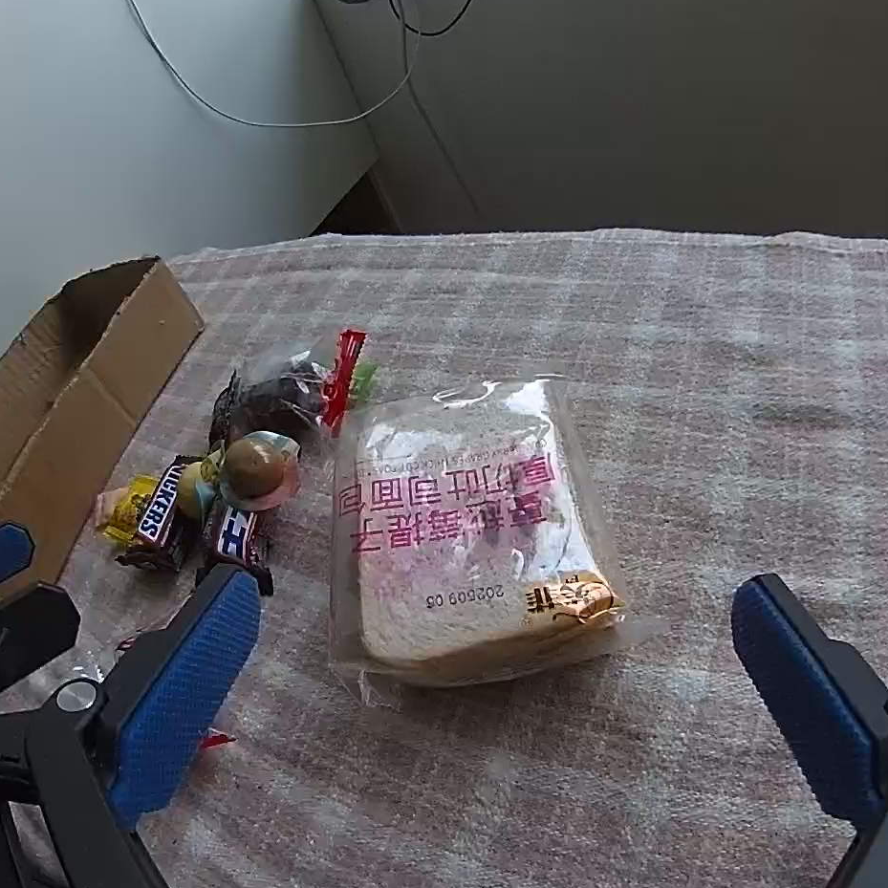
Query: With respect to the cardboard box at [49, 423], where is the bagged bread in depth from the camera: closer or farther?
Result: closer
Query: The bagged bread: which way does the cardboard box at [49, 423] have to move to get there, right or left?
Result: right
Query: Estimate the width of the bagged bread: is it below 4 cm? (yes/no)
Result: No
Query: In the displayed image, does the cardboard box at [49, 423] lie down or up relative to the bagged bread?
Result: up
